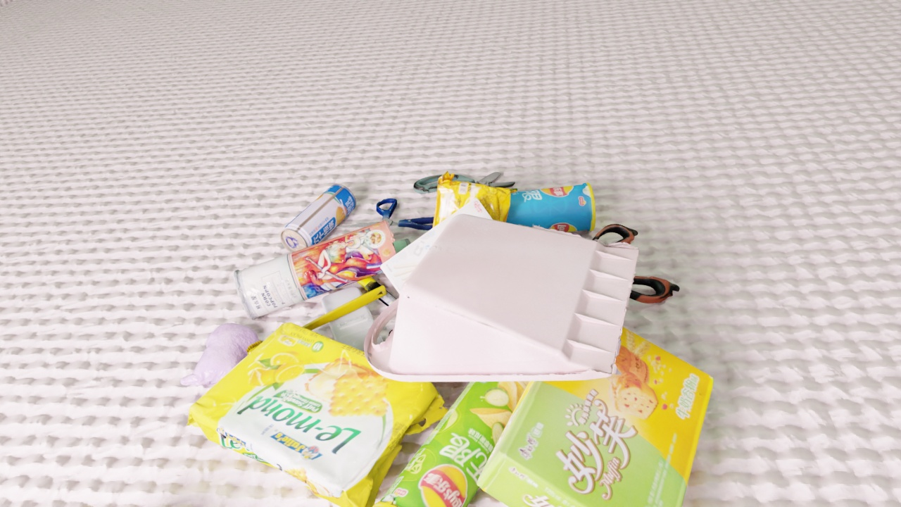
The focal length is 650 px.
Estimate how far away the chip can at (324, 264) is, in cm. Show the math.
Edges: (238, 294), (394, 240)
True size parallel to the image plane ≈ 22.3 cm
Size in the image = √((394 − 238)² + (294 − 240)²) = 165 px
Depth = focal length × true size / size in the image = 650 × 22.3 / 165 = 87.8 cm
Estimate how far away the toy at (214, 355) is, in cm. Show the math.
Edges: (186, 385), (246, 325)
True size parallel to the image plane ≈ 10.6 cm
Size in the image = √((246 − 186)² + (385 − 325)²) = 85 px
Depth = focal length × true size / size in the image = 650 × 10.6 / 85 = 81.1 cm
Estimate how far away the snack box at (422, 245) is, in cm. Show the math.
Edges: (387, 279), (481, 204)
True size parallel to the image plane ≈ 15.8 cm
Size in the image = √((481 − 387)² + (279 − 204)²) = 120 px
Depth = focal length × true size / size in the image = 650 × 15.8 / 120 = 85.6 cm
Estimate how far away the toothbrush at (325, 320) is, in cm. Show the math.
Edges: (248, 352), (386, 289)
True size parallel to the image plane ≈ 19.2 cm
Size in the image = √((386 − 248)² + (352 − 289)²) = 152 px
Depth = focal length × true size / size in the image = 650 × 19.2 / 152 = 82.1 cm
